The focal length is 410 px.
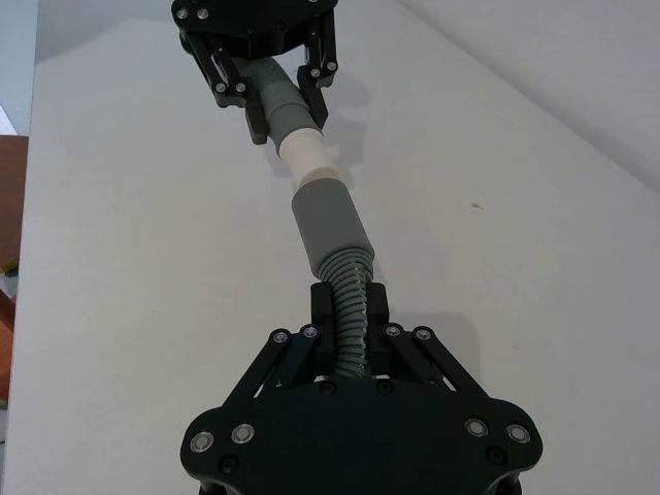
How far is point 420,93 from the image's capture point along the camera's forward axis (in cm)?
42.0

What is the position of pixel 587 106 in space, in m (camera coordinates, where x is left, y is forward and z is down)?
(-0.260, 0.409, -0.143)

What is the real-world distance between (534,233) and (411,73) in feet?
0.780

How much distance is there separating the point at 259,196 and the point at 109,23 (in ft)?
1.163

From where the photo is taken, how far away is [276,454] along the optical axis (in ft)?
0.310

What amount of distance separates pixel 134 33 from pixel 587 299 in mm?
517

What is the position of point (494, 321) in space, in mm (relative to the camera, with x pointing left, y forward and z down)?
(-101, 251, 46)

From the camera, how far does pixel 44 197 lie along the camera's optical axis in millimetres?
289

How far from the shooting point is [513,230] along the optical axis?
0.994ft

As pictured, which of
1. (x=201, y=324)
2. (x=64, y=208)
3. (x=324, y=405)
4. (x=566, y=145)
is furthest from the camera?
(x=566, y=145)

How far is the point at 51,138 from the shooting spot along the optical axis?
0.334 m

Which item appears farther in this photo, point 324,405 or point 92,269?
point 92,269

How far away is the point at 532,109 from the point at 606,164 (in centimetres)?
9.5

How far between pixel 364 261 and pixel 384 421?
3.09 inches

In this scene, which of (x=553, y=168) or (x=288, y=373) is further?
(x=553, y=168)

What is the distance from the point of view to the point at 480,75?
1.487ft

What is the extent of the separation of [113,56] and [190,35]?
0.963 ft

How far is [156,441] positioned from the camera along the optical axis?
17.8 centimetres

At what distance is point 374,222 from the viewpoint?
0.301 m

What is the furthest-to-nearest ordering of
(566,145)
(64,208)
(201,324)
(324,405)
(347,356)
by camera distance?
(566,145) > (64,208) > (201,324) > (347,356) > (324,405)

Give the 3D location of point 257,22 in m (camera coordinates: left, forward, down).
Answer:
(0.037, 0.200, -0.112)

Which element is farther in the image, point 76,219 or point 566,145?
point 566,145

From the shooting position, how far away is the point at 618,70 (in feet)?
1.217
